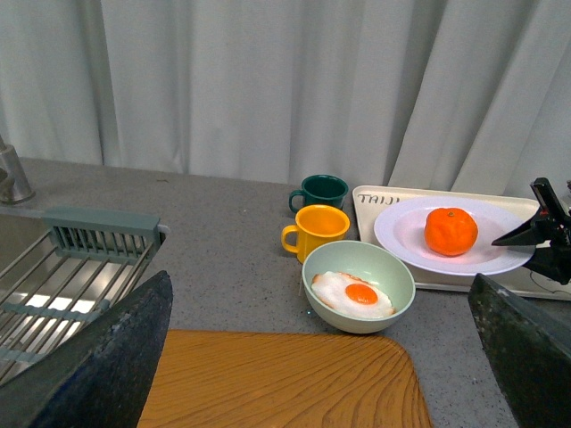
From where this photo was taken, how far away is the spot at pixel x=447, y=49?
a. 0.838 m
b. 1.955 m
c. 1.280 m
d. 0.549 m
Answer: d.
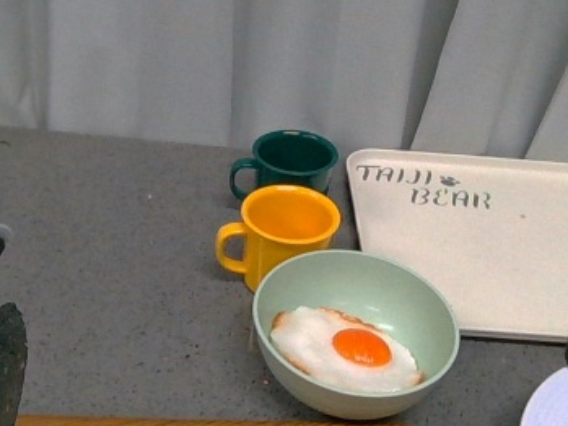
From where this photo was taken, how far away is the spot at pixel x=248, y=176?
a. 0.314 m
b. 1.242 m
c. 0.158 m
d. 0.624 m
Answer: d.
